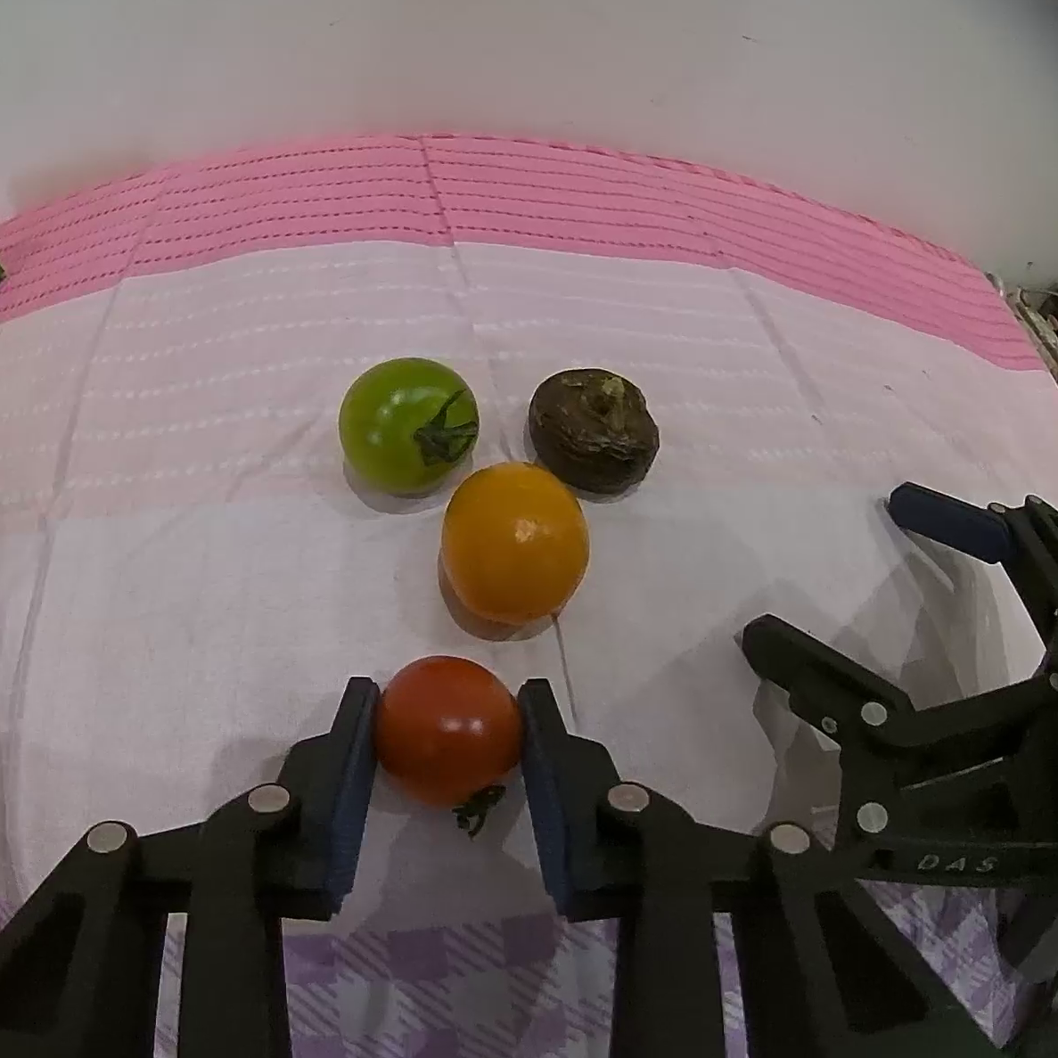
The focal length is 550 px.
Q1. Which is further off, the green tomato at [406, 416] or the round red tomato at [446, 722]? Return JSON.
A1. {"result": "green tomato"}

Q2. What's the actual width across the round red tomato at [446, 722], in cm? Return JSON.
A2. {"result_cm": 3.0}

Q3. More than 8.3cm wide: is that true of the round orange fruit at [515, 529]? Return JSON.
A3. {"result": false}

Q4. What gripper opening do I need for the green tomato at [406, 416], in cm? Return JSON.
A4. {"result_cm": 3.6}

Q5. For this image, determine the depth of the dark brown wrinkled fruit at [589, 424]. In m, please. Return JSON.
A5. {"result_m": 0.146}

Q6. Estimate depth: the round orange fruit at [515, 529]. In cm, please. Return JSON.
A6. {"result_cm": 11.8}

